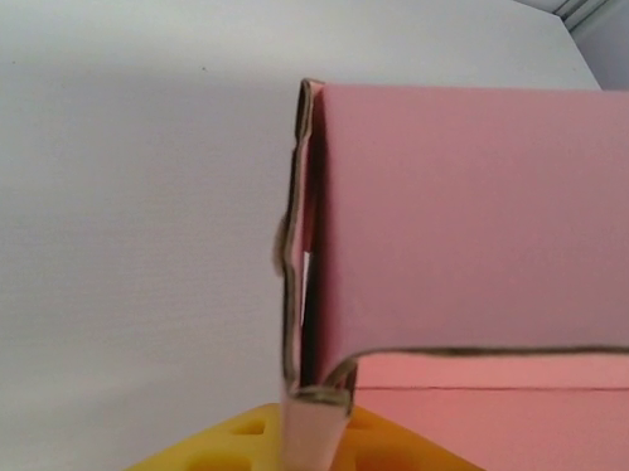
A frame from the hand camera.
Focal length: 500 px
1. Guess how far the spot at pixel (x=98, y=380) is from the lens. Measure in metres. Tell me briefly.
The spot at pixel (x=98, y=380) is at a depth of 0.19 m.
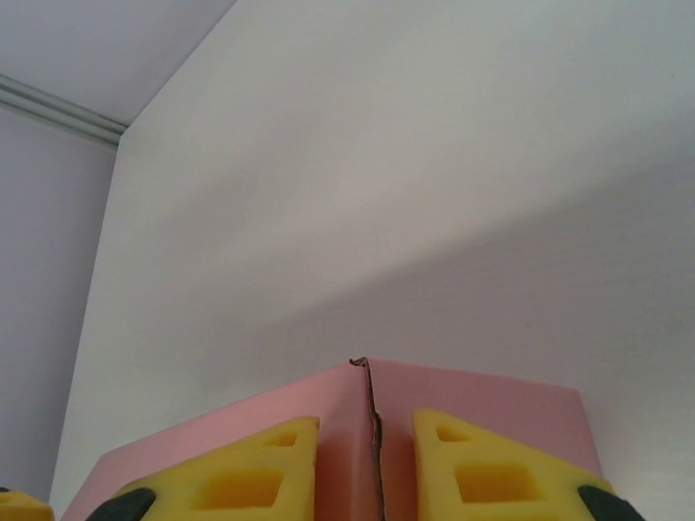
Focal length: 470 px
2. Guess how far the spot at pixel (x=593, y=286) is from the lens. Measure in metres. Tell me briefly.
The spot at pixel (x=593, y=286) is at a depth of 0.15 m.
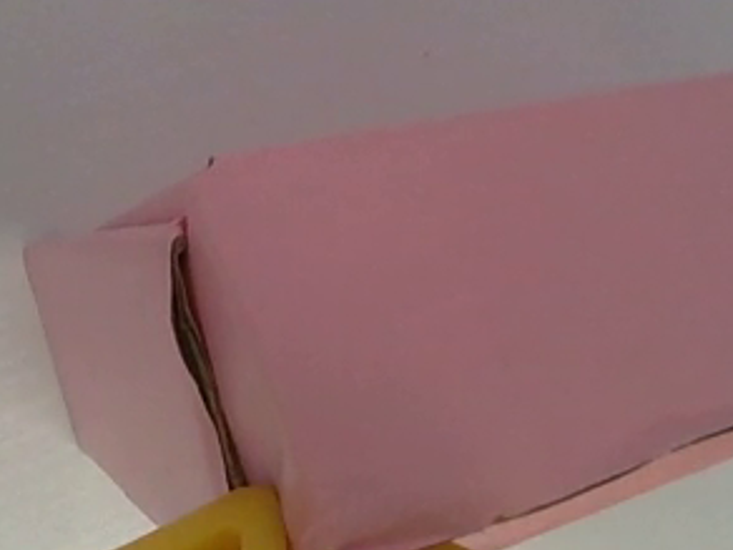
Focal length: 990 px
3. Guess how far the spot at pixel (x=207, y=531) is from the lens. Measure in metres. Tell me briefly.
The spot at pixel (x=207, y=531) is at a depth of 0.08 m.
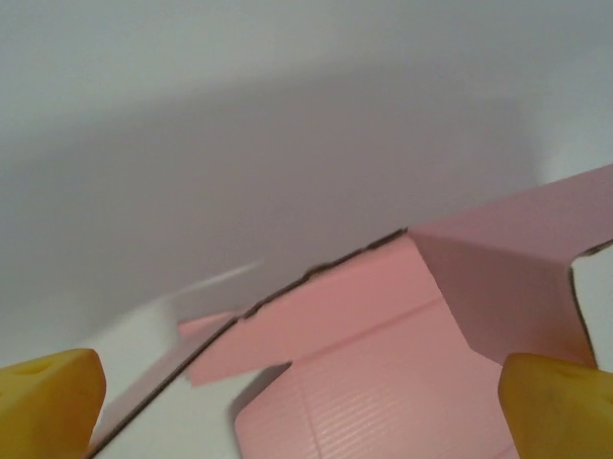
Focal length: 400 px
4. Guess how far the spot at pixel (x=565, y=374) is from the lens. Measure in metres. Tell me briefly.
The spot at pixel (x=565, y=374) is at a depth of 0.08 m.
